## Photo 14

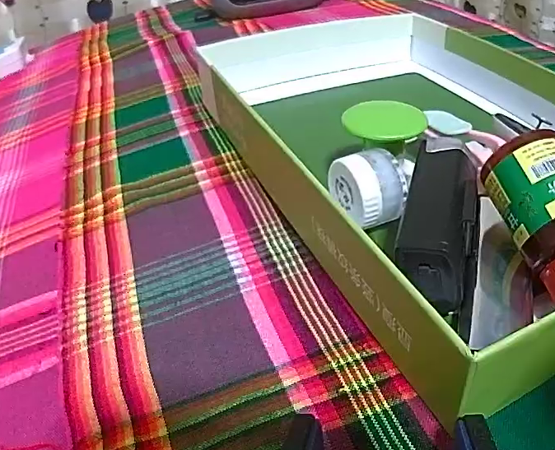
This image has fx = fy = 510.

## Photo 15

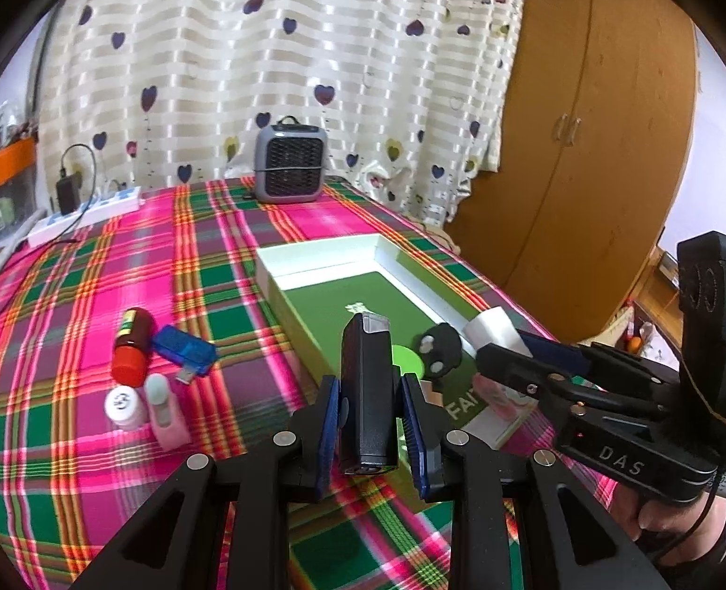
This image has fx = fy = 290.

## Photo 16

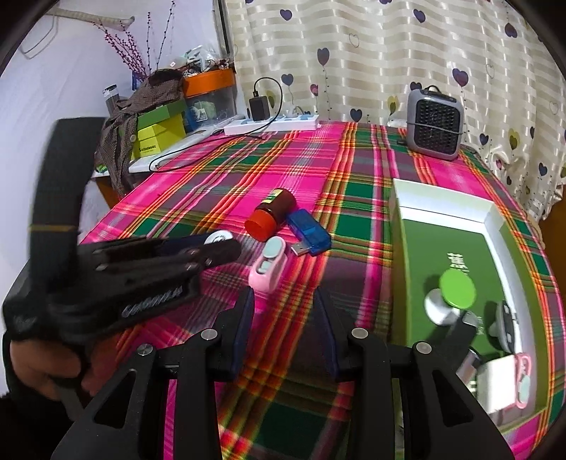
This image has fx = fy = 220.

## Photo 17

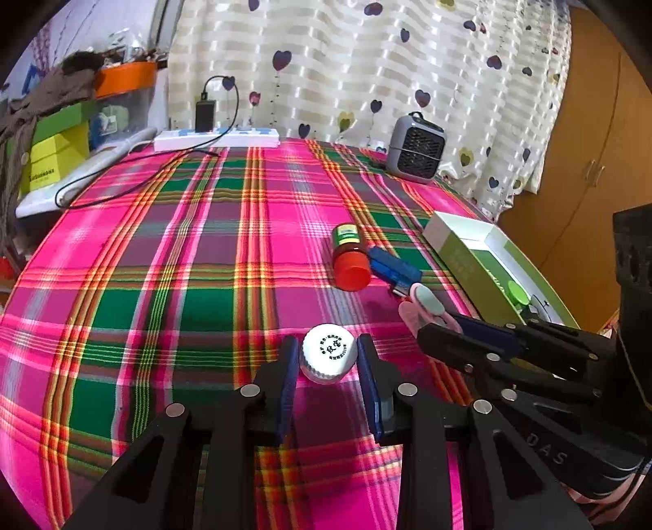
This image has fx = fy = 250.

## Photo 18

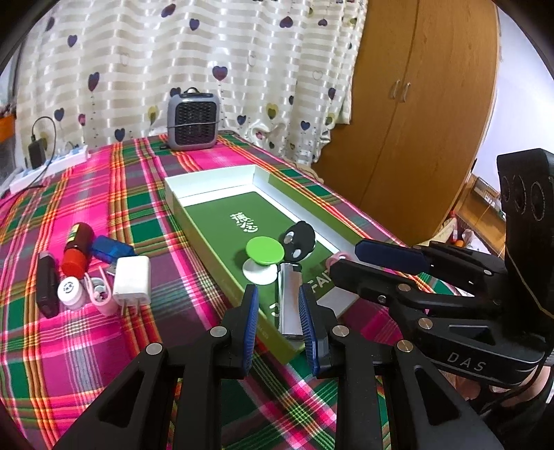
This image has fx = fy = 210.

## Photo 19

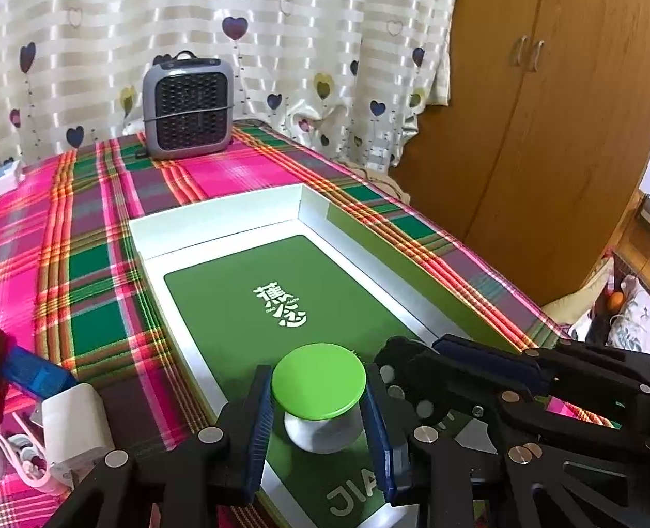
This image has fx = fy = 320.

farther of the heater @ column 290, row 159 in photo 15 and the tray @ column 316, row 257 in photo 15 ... The heater.
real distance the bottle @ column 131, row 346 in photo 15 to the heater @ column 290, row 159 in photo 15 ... 359 mm.
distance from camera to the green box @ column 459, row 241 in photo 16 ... 176 mm.
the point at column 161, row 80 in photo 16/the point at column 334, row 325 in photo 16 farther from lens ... The point at column 161, row 80 in photo 16.
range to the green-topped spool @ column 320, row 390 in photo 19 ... 100 mm.
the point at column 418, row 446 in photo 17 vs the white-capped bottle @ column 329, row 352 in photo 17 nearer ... The point at column 418, row 446 in photo 17.
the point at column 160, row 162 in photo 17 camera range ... 318 mm.
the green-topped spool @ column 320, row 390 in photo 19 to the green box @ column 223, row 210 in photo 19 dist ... 168 mm.
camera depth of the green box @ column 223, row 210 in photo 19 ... 227 mm.
